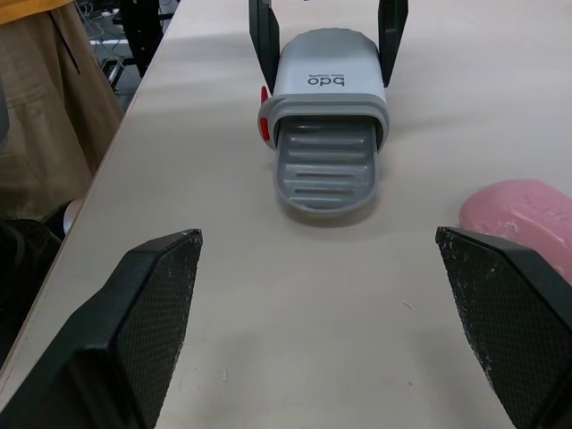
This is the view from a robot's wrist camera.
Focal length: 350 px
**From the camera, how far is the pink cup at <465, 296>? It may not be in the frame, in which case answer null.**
null

